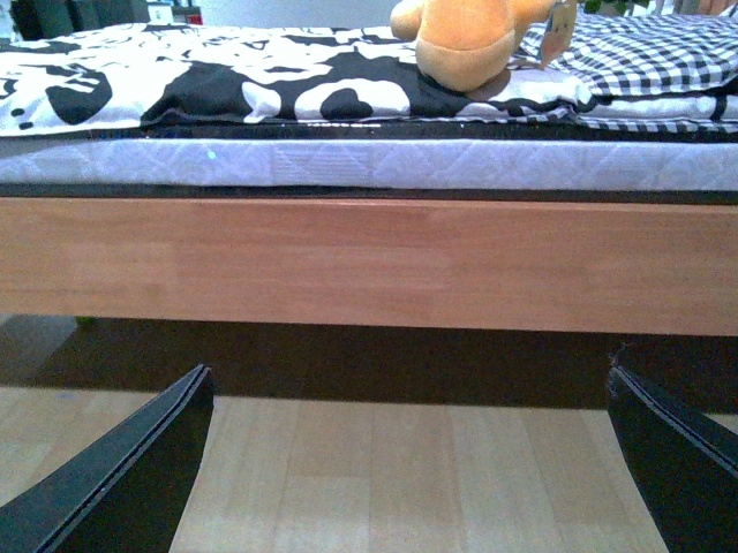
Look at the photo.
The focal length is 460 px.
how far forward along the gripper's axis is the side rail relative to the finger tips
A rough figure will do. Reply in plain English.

The side rail: 408mm.

